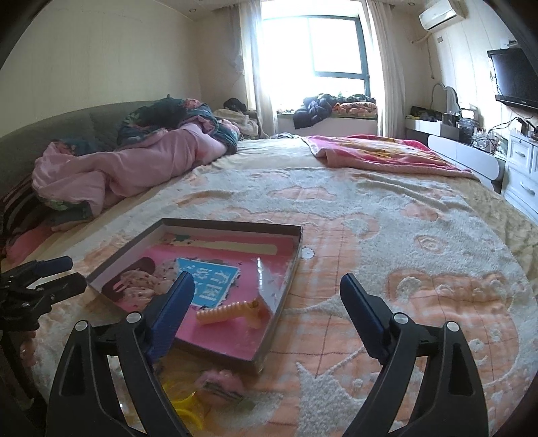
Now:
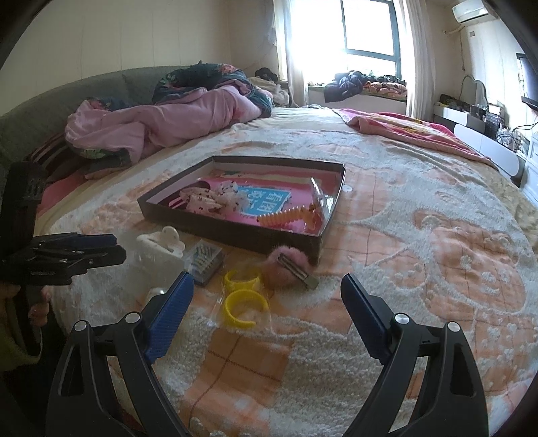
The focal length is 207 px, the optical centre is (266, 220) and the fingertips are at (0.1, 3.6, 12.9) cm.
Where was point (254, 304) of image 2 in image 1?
[190, 421]
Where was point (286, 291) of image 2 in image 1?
[223, 408]
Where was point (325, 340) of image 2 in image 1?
out of view
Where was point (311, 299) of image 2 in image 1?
[247, 421]
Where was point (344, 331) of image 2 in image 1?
out of view
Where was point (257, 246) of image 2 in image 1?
[194, 352]
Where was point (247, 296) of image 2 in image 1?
[181, 414]
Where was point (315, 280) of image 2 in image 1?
[251, 403]
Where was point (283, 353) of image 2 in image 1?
out of view
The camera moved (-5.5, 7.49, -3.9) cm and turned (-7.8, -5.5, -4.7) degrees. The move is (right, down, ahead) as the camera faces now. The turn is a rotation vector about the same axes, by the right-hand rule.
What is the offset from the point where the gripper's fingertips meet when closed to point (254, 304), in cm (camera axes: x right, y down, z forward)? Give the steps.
In image 1: (190, 421)
Lens distortion: too large to triangulate
Estimated depth ≈ 16.6 cm
Right of the camera ≈ -1.0 cm
Down from the camera ≈ 7.1 cm
Offset = (right, down, depth) - fingertips = (-1.0, 7.1, 16.6) - (0.1, 3.6, 12.9) = (-1.1, 3.5, 3.7) cm
Would closing now pinch that exact spot? no
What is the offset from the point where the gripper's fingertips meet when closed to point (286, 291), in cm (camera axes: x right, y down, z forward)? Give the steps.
In image 1: (223, 408)
Lens distortion: too large to triangulate
Estimated depth ≈ 17.7 cm
Right of the camera ≈ 1.8 cm
Down from the camera ≈ 6.3 cm
Offset = (right, down, depth) - fingertips = (1.8, 6.3, 17.7) - (0.1, 3.6, 12.9) = (1.7, 2.7, 4.8) cm
Would closing now pinch that exact spot? no
